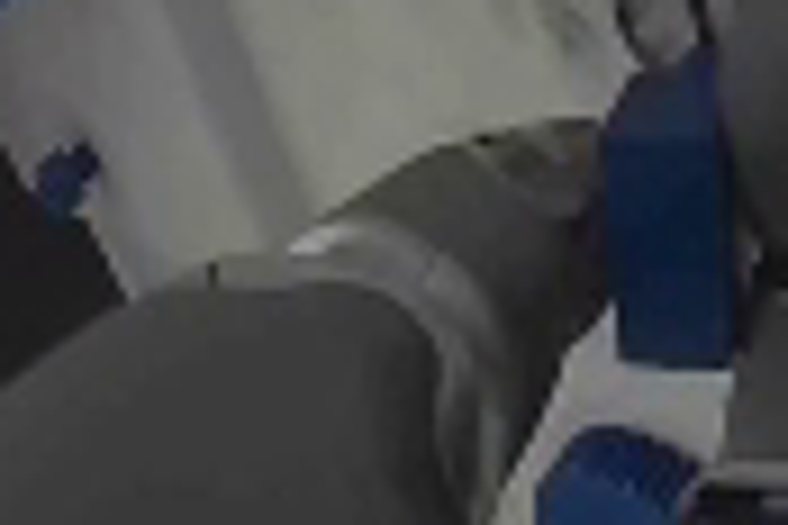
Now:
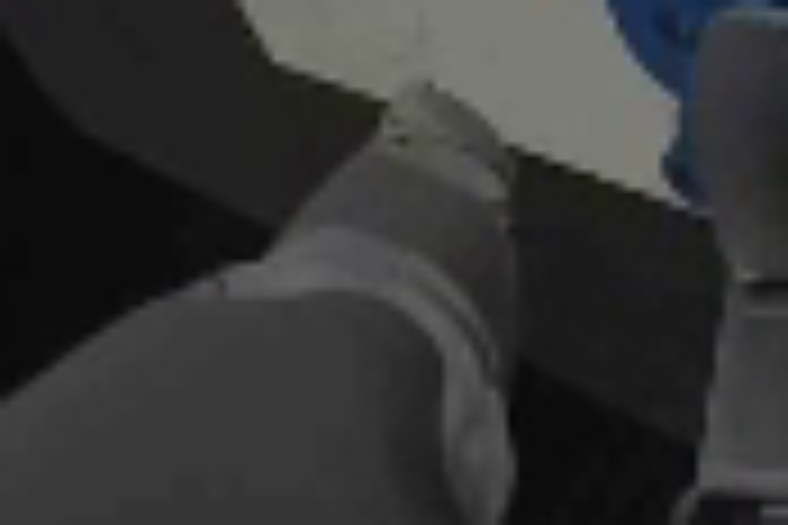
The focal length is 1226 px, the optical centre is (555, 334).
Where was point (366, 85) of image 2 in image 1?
out of view
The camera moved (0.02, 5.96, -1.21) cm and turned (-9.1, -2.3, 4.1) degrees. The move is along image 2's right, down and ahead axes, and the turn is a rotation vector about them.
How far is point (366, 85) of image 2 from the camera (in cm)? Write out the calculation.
Match in image 1: out of view, so can't triangulate
Depth ≈ 39.0 cm
